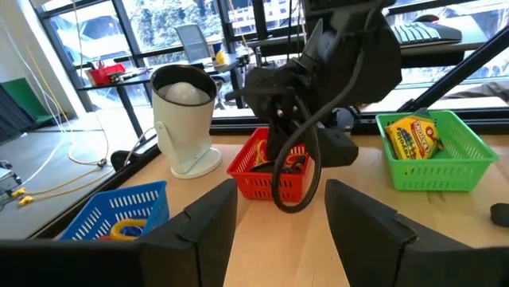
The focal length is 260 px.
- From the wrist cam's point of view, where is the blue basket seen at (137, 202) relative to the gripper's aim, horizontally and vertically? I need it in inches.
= 7.5 left; 6.1 down
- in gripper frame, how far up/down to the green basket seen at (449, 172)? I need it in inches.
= 3.2 down
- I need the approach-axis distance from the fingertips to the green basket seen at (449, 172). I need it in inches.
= 7.4
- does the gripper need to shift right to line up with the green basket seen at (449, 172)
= Yes.
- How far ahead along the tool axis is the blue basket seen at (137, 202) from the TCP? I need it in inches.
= 9.3
